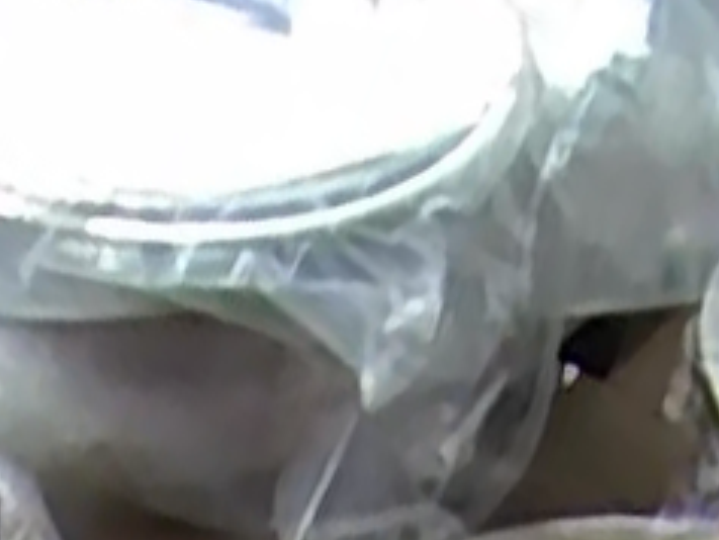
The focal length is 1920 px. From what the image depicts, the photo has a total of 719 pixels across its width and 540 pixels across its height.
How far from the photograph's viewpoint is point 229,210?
1.982ft

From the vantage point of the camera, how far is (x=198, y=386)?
654 mm

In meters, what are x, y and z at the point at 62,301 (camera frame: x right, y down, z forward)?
(-0.094, 0.010, 0.604)

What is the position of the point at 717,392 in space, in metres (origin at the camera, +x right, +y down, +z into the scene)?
(0.153, 0.053, 0.851)

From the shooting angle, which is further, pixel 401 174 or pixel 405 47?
pixel 405 47

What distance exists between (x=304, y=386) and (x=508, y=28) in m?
0.174

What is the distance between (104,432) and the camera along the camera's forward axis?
66.8 cm

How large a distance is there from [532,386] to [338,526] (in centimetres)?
18.1

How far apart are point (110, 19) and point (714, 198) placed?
1.073 feet

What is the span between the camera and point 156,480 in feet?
2.203

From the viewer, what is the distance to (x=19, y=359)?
67.7 cm

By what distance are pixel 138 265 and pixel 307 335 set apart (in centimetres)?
5.9

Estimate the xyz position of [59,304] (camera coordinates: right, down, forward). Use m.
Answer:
(-0.096, 0.011, 0.607)

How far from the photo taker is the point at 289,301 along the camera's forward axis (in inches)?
23.01

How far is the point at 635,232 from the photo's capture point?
2.827 feet

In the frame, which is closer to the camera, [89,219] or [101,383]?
[89,219]

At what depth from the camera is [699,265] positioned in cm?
93.1

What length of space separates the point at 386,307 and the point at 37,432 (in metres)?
0.154

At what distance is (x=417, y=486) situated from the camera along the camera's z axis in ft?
2.442

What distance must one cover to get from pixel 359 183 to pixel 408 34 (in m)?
0.142

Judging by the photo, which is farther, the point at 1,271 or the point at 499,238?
the point at 499,238
